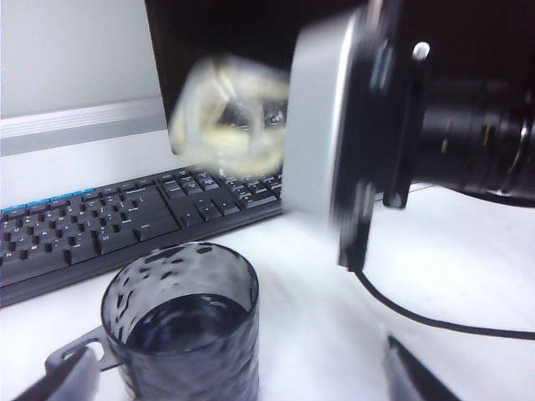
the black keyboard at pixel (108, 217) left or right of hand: left
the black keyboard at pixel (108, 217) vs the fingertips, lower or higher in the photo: higher
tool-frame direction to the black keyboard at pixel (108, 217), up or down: down
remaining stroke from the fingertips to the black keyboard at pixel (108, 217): 25.2 centimeters
